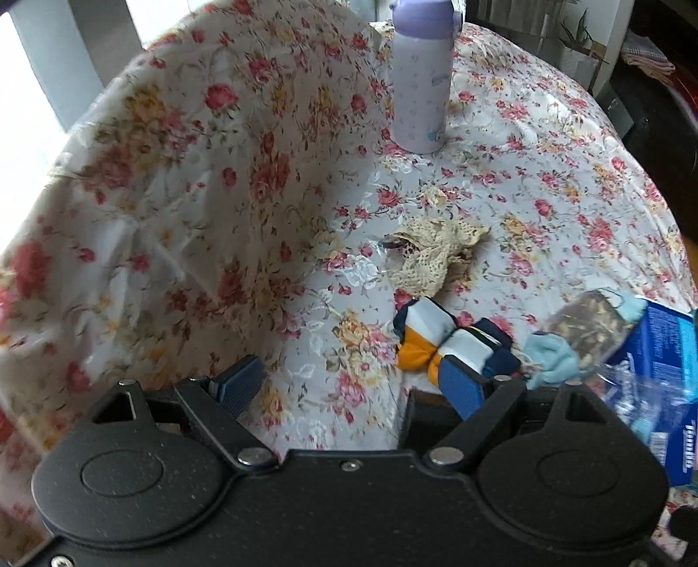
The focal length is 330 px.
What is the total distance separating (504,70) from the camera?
452 mm

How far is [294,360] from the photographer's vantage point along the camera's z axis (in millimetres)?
246

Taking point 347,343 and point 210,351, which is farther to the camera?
point 347,343

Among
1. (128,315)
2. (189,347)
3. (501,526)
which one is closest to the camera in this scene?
(501,526)

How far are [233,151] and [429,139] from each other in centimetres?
23.3

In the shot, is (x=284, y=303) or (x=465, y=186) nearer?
(x=284, y=303)

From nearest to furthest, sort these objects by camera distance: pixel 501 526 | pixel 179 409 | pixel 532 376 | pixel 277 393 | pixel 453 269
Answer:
pixel 501 526, pixel 179 409, pixel 532 376, pixel 277 393, pixel 453 269

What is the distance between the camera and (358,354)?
245mm

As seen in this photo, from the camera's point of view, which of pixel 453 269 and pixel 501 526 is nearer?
pixel 501 526

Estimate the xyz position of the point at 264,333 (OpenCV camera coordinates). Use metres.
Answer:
(-0.071, 0.040, 0.256)

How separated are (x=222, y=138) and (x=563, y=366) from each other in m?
0.28

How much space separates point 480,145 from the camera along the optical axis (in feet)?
1.16

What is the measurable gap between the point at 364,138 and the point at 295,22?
0.16 meters

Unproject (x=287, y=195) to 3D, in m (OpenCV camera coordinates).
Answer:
(-0.055, -0.076, 0.270)

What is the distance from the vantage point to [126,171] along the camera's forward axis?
0.14 meters

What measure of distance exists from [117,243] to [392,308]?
20.3cm

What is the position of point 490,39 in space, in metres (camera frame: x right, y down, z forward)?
(0.278, -0.489, 0.469)

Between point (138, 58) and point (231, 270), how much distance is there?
167 millimetres

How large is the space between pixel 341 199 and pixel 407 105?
0.13 m

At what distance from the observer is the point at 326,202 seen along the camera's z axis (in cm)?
30.9

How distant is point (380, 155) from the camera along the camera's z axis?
352 millimetres

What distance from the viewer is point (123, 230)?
139 millimetres

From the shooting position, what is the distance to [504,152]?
34.5 centimetres
